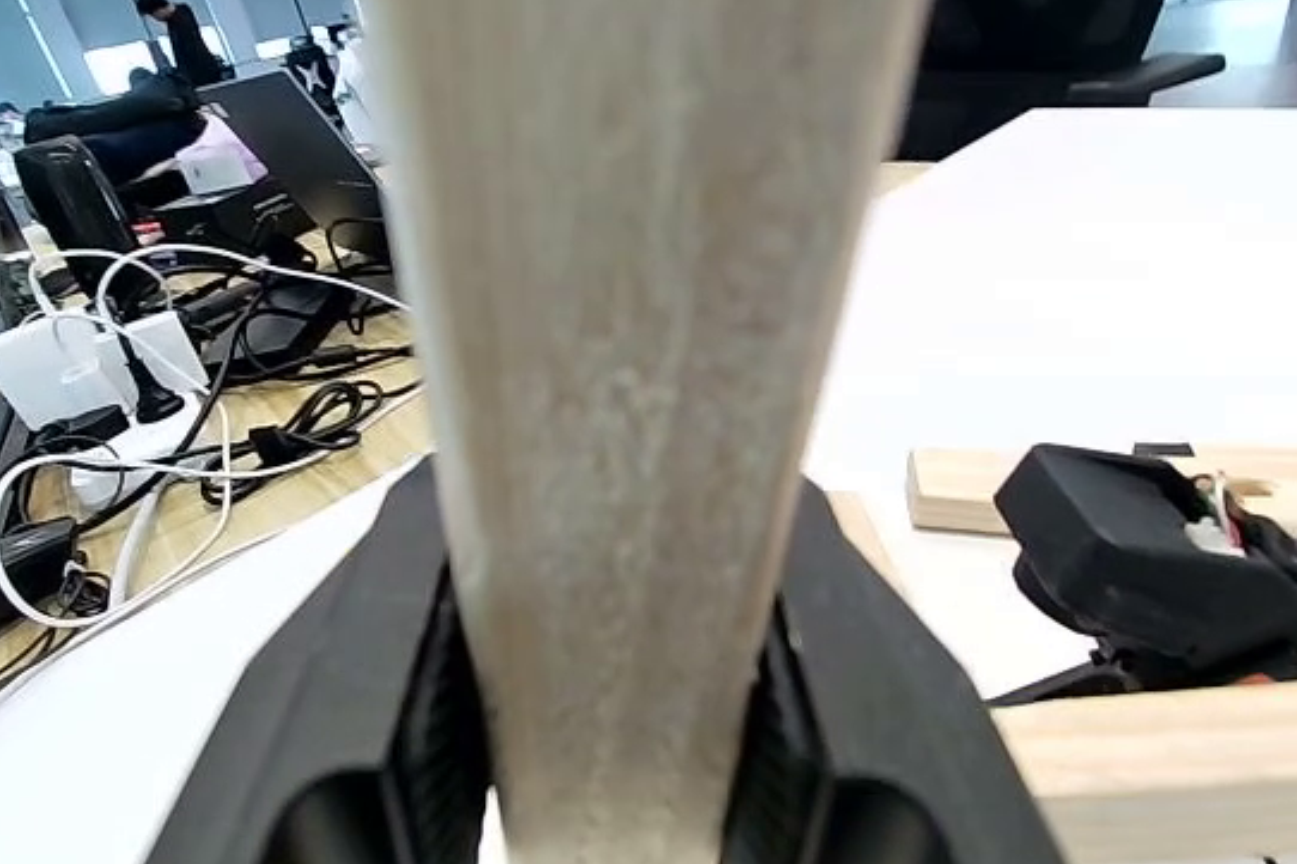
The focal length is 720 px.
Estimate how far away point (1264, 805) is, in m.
0.104
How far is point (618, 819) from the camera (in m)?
0.069
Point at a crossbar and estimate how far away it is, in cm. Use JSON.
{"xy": [1188, 769], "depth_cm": 10.4}
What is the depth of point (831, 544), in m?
0.069
